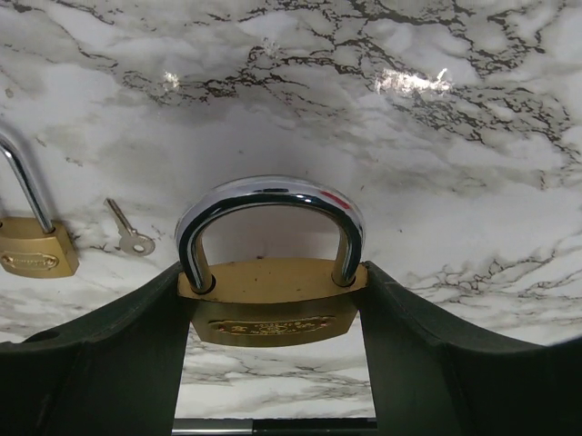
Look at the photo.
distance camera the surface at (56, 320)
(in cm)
Approx. 20.6 centimeters.
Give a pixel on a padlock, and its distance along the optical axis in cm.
(271, 313), 12.2 centimeters
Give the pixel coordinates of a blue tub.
This photo doesn't show any blue tub.
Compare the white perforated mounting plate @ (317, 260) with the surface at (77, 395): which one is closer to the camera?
This photo doesn't show any white perforated mounting plate.
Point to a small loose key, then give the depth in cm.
(129, 235), 16.0 centimeters
